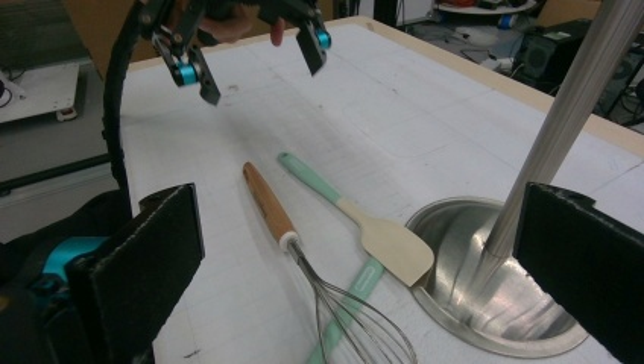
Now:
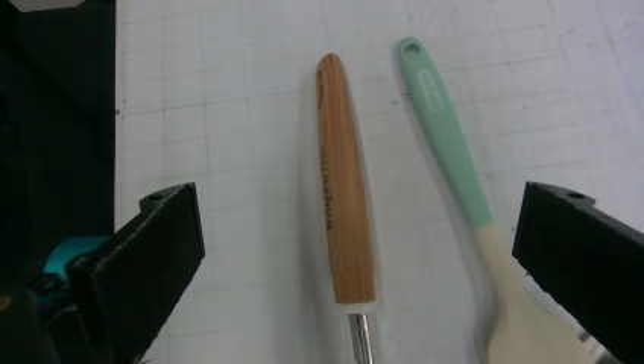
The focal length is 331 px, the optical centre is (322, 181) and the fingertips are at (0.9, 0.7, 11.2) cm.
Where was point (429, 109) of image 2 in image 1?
[299, 171]
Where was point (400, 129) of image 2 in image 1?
[290, 184]
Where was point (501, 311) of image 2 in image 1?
[361, 228]
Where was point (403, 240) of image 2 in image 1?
[306, 221]
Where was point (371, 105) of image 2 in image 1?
[273, 179]
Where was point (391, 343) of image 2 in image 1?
[317, 263]
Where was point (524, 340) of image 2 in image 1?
[375, 232]
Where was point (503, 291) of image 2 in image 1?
[358, 219]
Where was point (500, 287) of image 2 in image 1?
[356, 218]
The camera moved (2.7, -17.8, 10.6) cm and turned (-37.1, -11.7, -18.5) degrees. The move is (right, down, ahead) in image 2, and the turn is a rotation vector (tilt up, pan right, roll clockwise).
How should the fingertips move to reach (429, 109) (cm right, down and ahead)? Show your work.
Match in image 1: (299, 171)
Lens distortion: small
With the camera's turn undone = (299, 171) rotated by (37.1, 11.7, 18.5) degrees = (420, -80)
Shift in y = -80 - 109 = -189 px
Pixels from centre = -80 - 181 = -261 px
Depth = (focal length * move down - pixels from centre * move ahead) / shift = (331 * (-17.8) - (-261) * 10.6) / (-189) = (-5891.8 - (-2766.6)) / (-189) = -3125.2 / (-189) = 16.5 cm
Right of the camera = (x - centre x) * depth / focal length = (429 - 322) * 16.5 / 331 = 5.3 cm
Down from the camera = (y - centre y) * depth / focal length = (109 - 181) * 16.5 / 331 = -3.6 cm
Offset = (right, down, depth) - fingertips = (5.3, -3.6, 16.5) - (0.9, 0.7, 11.2) = (4.4, -4.3, 5.3) cm
Between the fingers? no
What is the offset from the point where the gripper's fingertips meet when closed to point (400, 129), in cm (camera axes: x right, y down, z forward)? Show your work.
Match in image 1: (290, 184)
Lens distortion: small
With the camera's turn undone = (290, 184) rotated by (37.1, 11.7, 18.5) degrees = (403, -63)
Shift in y = -63 - 129 = -192 px
Pixels from centre = -63 - 181 = -244 px
Depth = (focal length * move down - pixels from centre * move ahead) / shift = (331 * (-17.8) - (-244) * 10.6) / (-192) = (-5891.8 - (-2586.4)) / (-192) = -3305.4 / (-192) = 17.2 cm
Right of the camera = (x - centre x) * depth / focal length = (400 - 322) * 17.2 / 331 = 4.1 cm
Down from the camera = (y - centre y) * depth / focal length = (129 - 181) * 17.2 / 331 = -2.7 cm
Offset = (right, down, depth) - fingertips = (4.1, -2.7, 17.2) - (0.9, 0.7, 11.2) = (3.2, -3.4, 6.0) cm
Between the fingers? no
